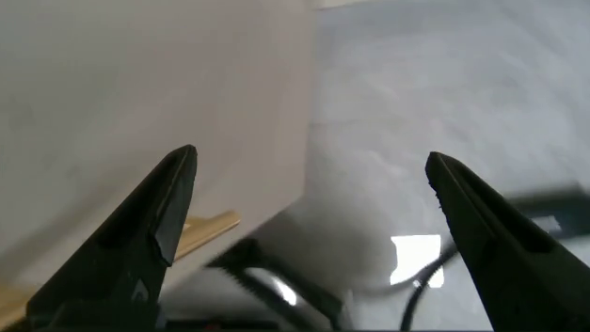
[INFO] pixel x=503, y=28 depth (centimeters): 68.7
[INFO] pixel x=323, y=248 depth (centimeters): 77.2
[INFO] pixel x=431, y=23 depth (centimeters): 70.7
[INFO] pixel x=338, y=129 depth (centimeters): 76.9
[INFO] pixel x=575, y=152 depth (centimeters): 70.3
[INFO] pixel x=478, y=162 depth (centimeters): 72.8
